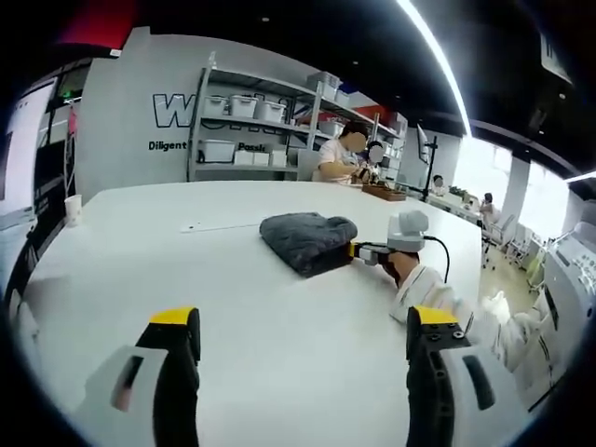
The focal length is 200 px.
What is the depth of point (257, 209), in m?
0.66
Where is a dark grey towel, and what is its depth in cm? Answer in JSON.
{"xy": [311, 242], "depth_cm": 36.8}
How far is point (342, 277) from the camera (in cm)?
36.9
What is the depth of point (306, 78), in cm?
277.2
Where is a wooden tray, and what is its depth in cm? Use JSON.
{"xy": [379, 191], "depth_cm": 132.5}
